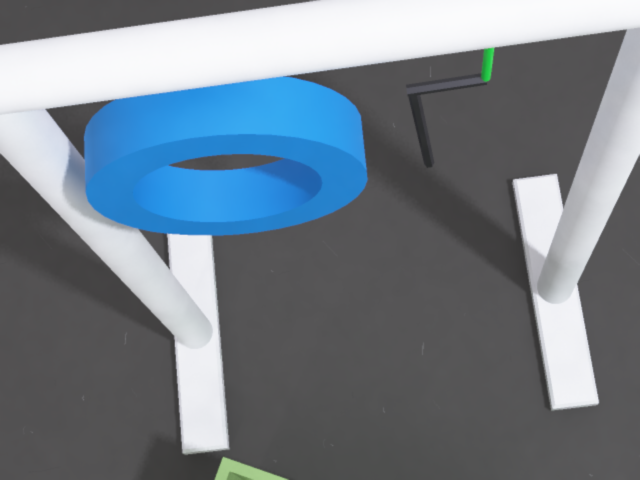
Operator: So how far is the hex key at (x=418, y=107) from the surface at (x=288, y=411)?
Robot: 355 mm
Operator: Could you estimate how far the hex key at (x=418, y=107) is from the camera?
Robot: 454 mm
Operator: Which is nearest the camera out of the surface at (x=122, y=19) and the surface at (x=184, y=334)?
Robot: The surface at (x=184, y=334)
